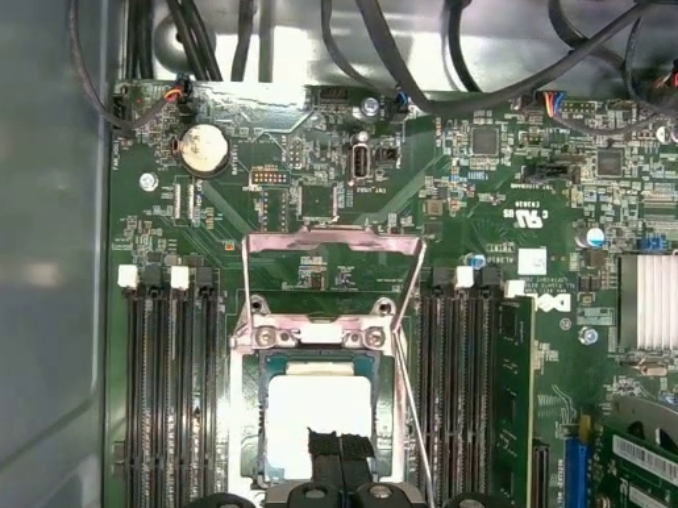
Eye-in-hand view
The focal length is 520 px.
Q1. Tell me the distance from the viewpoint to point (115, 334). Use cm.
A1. 21.5 cm, roughly.

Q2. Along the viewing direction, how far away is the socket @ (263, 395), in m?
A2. 0.220 m, roughly.

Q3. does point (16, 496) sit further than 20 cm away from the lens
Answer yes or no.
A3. No

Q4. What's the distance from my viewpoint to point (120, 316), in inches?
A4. Close to 8.5 in.

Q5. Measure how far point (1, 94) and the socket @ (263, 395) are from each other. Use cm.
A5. My estimate is 14.6 cm.

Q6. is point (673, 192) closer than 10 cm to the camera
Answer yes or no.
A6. No

